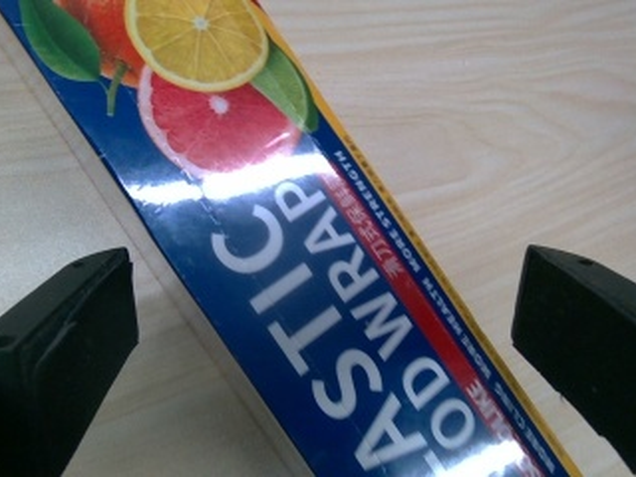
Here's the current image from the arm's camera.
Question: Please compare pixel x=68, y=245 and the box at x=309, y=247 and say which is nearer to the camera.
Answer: the box at x=309, y=247

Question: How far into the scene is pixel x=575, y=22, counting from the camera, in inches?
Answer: roughly 8.8 in

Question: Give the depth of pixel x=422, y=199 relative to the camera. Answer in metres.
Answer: roughly 0.169 m

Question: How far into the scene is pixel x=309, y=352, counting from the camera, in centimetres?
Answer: roughly 8.5 cm

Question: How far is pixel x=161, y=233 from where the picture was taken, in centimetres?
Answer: roughly 7.9 cm

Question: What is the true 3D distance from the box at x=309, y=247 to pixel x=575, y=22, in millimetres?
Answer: roughly 218 mm

